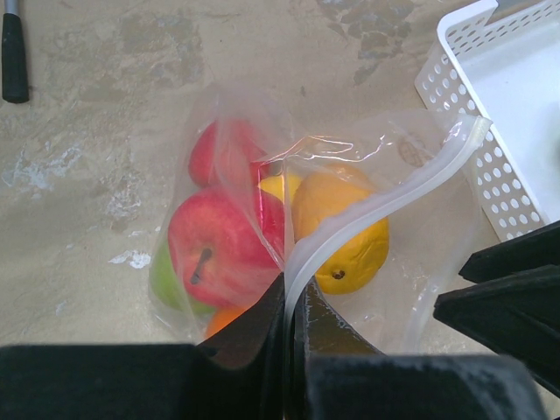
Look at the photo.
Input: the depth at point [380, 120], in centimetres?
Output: 36.1 cm.
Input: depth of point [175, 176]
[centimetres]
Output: 35.2 cm.
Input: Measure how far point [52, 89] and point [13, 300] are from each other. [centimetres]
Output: 18.8 cm.
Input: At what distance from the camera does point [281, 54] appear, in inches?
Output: 14.7 in.
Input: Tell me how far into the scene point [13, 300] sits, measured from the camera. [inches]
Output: 13.1 in.
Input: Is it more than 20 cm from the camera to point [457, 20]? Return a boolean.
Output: True
